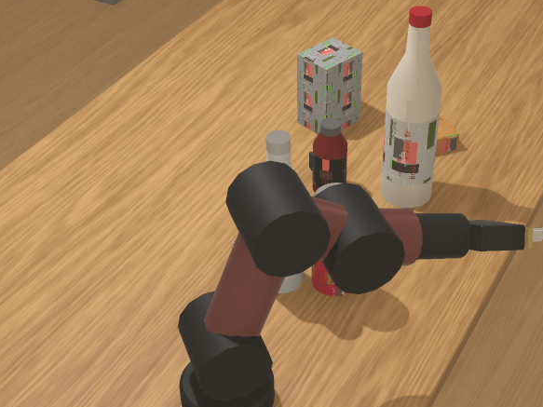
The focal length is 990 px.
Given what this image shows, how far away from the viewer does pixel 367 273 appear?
1.047 meters

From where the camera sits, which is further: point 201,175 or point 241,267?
point 201,175

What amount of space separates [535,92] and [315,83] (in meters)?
0.414

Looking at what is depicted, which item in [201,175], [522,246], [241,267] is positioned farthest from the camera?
[201,175]

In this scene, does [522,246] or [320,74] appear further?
[320,74]

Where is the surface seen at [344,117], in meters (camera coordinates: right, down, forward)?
(0.118, -0.139, 1.602)

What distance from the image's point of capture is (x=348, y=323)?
126.5 centimetres

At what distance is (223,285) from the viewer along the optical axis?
1.053m

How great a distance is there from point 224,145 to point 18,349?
501 mm

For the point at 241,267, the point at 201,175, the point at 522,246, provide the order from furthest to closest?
the point at 201,175 > the point at 522,246 > the point at 241,267

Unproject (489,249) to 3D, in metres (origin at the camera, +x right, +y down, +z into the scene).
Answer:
(0.245, 0.051, 1.100)

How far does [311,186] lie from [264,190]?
0.500m

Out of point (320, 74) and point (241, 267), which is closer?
point (241, 267)

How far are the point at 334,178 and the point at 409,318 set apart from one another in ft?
0.899

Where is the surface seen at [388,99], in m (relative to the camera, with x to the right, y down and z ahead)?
(0.163, -0.145, 1.366)

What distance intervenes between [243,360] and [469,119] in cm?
73.6

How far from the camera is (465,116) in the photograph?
1639 mm

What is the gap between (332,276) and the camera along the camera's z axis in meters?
1.032

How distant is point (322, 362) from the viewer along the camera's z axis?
47.74 inches

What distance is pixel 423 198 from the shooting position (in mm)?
1448

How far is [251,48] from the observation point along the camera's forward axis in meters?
1.831

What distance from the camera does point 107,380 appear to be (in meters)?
1.198

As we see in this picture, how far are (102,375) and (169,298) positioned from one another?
15.0 centimetres
